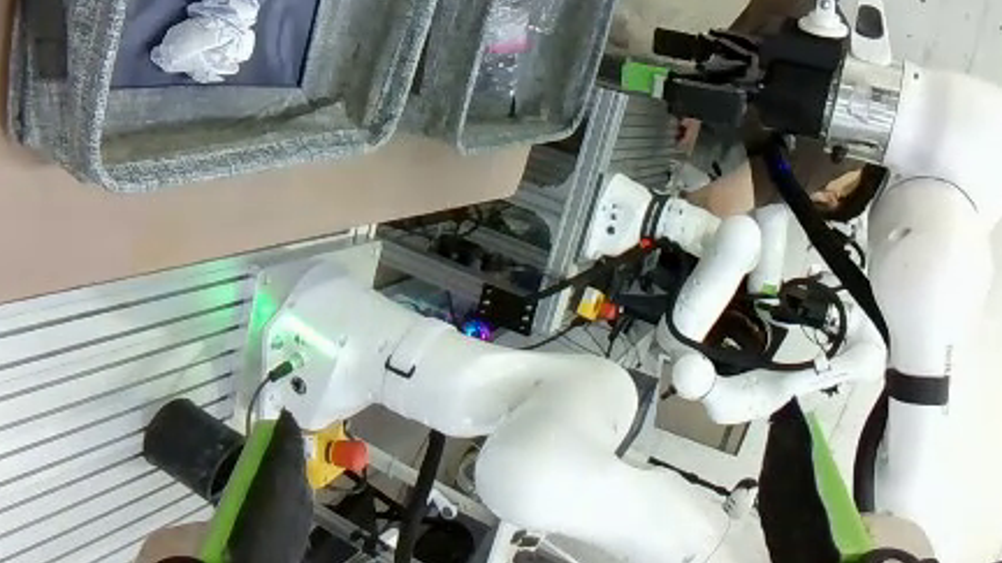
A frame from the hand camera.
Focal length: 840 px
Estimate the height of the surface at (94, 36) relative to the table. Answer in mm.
76 millimetres
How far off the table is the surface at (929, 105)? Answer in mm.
425 millimetres
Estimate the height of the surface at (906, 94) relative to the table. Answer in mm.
405 millimetres
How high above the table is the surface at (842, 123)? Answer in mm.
364 millimetres
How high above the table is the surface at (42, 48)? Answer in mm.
29 millimetres
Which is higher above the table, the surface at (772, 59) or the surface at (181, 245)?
The surface at (772, 59)
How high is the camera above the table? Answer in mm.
381 millimetres
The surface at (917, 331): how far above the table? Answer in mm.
475 millimetres
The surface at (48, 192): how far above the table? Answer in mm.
0 millimetres
